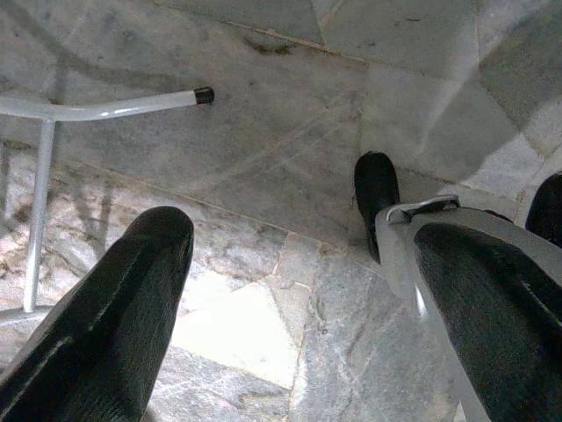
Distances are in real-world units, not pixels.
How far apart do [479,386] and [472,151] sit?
59.1 centimetres

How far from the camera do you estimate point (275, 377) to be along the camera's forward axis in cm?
69.8

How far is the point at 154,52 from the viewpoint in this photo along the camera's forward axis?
622mm

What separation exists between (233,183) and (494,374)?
0.597m

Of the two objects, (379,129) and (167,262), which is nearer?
(167,262)

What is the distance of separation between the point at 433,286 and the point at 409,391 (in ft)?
2.252

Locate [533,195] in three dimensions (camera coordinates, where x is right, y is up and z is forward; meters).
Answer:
(0.408, 0.023, 0.588)

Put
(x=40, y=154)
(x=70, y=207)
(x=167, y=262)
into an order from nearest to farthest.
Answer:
(x=167, y=262) → (x=40, y=154) → (x=70, y=207)

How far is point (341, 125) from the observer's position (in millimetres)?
608

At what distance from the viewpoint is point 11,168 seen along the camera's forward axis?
0.698 m

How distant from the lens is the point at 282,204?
0.641 meters

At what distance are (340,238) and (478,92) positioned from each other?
327 mm

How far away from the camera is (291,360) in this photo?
0.687m

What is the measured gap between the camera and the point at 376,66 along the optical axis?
23.01 inches

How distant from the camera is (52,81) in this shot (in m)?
0.651

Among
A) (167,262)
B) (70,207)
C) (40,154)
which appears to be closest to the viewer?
(167,262)

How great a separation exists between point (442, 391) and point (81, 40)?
92.0 centimetres

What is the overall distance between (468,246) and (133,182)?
2.252 feet

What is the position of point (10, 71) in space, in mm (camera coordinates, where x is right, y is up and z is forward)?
(-515, 257, 659)

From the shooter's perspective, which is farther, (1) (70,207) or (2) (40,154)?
(1) (70,207)

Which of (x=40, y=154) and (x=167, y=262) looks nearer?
(x=167, y=262)

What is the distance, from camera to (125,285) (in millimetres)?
64

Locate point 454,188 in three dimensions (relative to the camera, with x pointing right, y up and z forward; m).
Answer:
(0.284, 0.036, 0.602)
